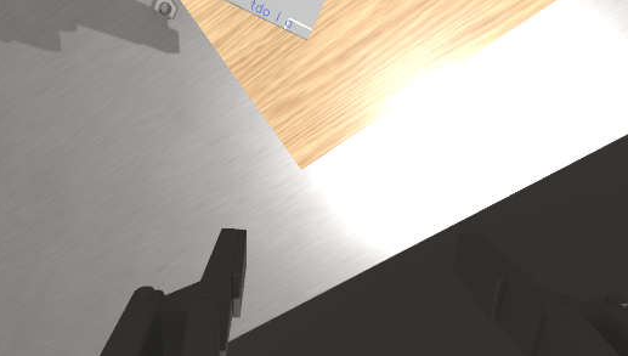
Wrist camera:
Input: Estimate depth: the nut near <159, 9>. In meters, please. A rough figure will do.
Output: 0.36 meters
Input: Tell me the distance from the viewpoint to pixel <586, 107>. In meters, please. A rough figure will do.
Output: 0.43 meters
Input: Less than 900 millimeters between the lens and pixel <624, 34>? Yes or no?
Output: yes
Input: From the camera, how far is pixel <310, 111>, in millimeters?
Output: 408 millimeters
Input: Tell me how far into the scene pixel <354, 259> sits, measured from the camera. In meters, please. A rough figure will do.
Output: 0.46 meters
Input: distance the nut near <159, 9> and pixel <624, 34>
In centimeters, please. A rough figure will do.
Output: 40 centimeters
